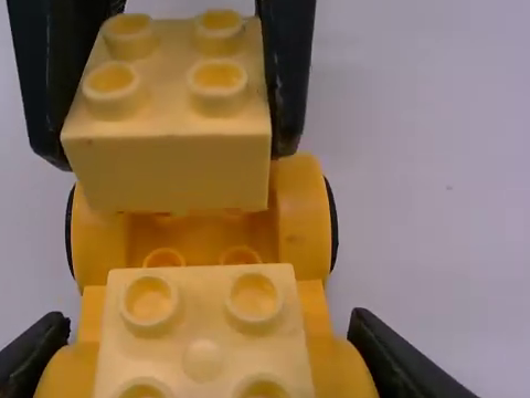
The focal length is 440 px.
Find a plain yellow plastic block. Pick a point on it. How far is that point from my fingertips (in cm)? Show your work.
Where the fingertips would meet: at (209, 336), depth ≈ 9.5 cm
Plain yellow plastic block: at (167, 131), depth ≈ 6.8 cm
Forward = object depth − fingertip depth = 6.8 − 9.5 = -2.7 cm
Right of the fingertips ≈ -0.7 cm
Down from the fingertips ≈ -4.2 cm
Straight-line distance = √(forward² + right² + down²) = √((-2.7)² + (-0.7)² + (-4.2)²) = 5.0 cm
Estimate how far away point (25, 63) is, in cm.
6.7
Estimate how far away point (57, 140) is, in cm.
7.0
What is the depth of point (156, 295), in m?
0.070
